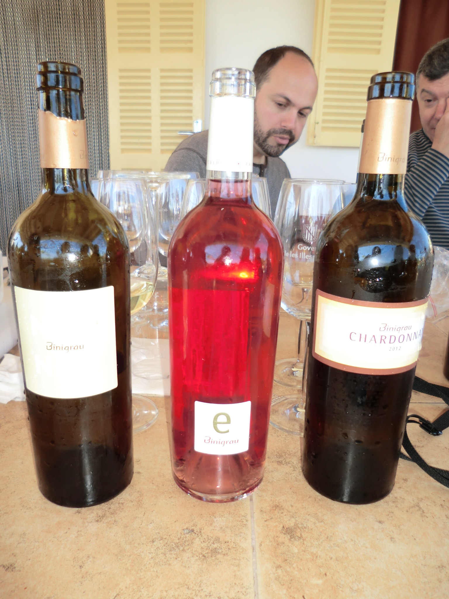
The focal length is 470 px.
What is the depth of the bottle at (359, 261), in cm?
34.8
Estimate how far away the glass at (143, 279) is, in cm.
44.3
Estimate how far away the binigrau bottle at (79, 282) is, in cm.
34.0
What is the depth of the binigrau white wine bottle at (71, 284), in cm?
34.0
